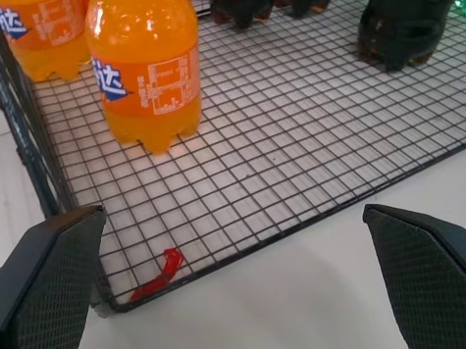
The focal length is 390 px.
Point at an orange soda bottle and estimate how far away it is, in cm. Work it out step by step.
Pixel: (146, 51)
Endpoints: (90, 51), (197, 40)
Span in pixels = √((197 - 90)² + (51 - 40)²) = 108 px
Actual span ≈ 5.6 cm
Distance = focal length · actual span / span in pixels = 390 · 5.6 / 108 = 20.2 cm
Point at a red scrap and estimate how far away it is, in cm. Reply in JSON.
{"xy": [171, 267], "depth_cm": 18.8}
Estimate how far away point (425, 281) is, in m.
0.077
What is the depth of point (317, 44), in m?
0.334
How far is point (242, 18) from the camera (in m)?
0.339
